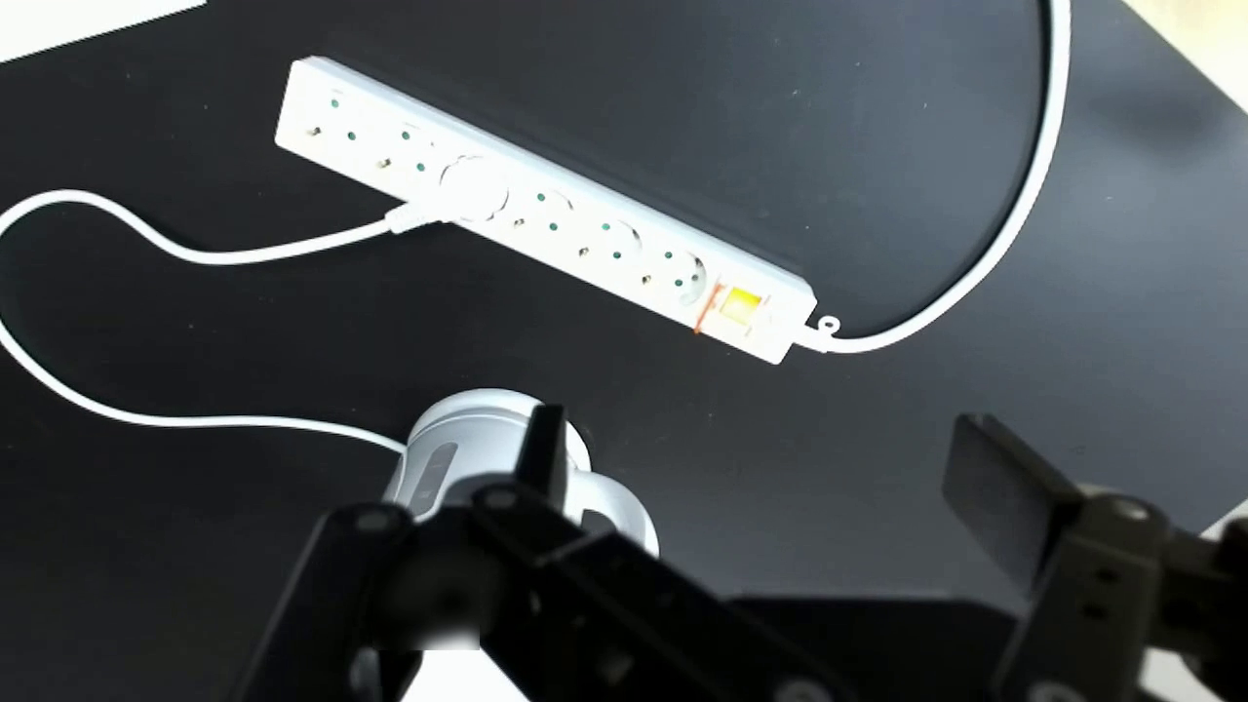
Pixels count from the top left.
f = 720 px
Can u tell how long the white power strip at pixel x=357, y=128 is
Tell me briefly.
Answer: About 329 mm.
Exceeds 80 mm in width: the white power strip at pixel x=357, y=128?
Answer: no
